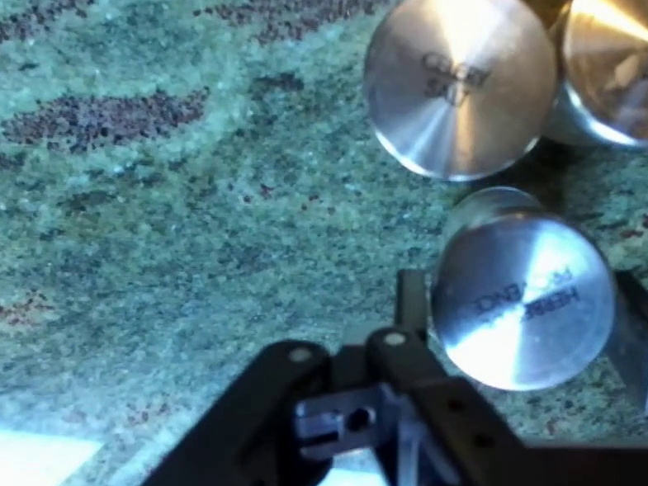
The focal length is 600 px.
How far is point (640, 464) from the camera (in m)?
0.09
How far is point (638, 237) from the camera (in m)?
0.23
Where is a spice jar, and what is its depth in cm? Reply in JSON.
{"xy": [528, 329], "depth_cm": 15.5}
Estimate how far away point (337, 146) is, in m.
0.24
